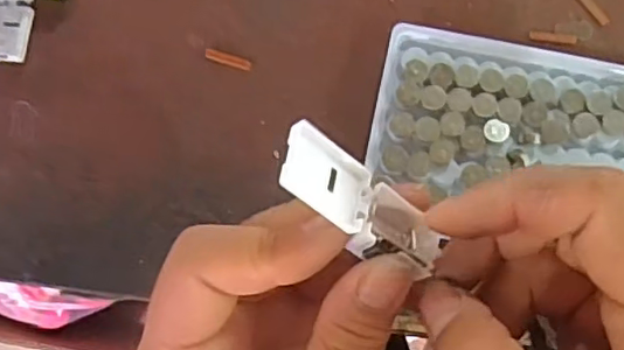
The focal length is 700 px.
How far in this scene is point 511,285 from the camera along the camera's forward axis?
19.4 centimetres

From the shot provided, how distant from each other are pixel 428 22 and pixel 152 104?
0.442 ft

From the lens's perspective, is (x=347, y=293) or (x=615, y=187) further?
(x=347, y=293)

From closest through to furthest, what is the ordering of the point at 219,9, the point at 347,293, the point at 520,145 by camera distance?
1. the point at 347,293
2. the point at 520,145
3. the point at 219,9

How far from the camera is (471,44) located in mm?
324

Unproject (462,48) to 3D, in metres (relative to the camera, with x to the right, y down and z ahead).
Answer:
(0.070, -0.059, 0.323)

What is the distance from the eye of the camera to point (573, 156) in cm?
31.3

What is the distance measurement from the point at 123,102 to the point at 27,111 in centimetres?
4.6

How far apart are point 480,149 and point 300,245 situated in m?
0.154

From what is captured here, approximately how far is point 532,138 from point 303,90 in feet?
0.353

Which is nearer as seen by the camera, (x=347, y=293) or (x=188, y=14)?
(x=347, y=293)

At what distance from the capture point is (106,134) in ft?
1.088

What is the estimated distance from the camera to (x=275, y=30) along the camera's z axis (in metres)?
0.338

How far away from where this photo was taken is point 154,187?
1.068ft

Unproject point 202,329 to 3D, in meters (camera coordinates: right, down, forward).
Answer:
(-0.029, 0.041, 0.186)

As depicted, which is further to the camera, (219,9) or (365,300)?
(219,9)

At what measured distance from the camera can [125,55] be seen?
0.337 meters

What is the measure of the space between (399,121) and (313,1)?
74 millimetres

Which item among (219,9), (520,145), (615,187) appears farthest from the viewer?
(219,9)

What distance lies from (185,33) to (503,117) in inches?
6.04

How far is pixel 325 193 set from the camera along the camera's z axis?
0.179 m

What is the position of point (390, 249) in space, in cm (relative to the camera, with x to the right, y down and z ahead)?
(2.1, 2.0, 18.7)

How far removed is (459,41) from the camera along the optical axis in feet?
1.062
